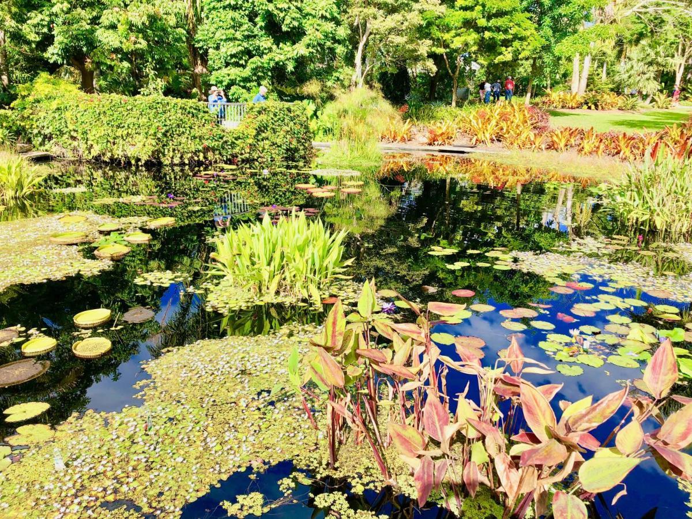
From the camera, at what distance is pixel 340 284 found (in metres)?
4.31

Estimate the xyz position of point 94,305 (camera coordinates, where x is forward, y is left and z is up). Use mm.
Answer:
(3781, 2002, -370)

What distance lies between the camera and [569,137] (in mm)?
13266

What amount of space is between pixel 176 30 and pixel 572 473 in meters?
19.4

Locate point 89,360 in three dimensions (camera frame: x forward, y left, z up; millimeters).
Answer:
(3023, 1634, -645)

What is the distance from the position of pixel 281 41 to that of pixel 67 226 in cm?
1533

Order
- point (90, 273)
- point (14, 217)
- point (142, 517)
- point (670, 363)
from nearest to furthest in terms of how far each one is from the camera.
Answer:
point (670, 363) < point (142, 517) < point (90, 273) < point (14, 217)

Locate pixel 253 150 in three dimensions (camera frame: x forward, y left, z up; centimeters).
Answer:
(1145, 223, 262)

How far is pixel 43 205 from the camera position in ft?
23.3

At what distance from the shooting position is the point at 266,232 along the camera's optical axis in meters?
4.01

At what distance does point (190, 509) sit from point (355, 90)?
47.0ft

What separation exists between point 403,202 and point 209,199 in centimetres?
321

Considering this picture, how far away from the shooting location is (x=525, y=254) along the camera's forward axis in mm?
5223

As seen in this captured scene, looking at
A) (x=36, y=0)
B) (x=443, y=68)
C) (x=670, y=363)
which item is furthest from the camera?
(x=443, y=68)

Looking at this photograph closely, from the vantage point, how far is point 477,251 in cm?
527

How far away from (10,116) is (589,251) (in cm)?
1315

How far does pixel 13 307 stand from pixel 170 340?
1.45 meters

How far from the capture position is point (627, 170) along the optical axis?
673 centimetres

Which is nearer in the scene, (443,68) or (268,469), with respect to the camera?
(268,469)

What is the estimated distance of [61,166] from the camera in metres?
10.8

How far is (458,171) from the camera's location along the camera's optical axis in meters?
10.9

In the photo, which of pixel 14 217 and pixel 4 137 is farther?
pixel 4 137

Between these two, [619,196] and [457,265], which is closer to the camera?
[457,265]
